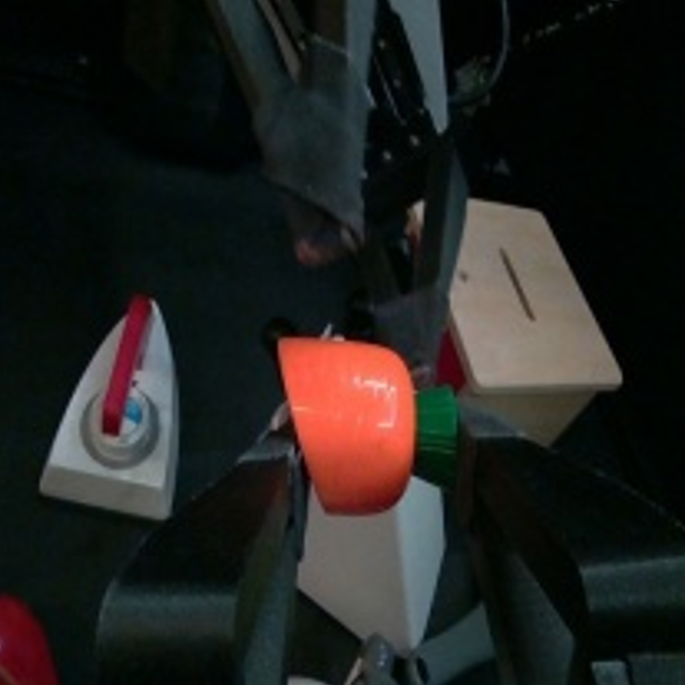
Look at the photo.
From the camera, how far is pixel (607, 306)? About 56.9 cm.
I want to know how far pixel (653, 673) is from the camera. About 6.9 cm.
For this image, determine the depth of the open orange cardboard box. This photo doesn't show any open orange cardboard box.
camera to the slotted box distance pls About 39.9 cm.
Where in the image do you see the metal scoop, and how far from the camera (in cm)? I can't tell, because I don't see any metal scoop.
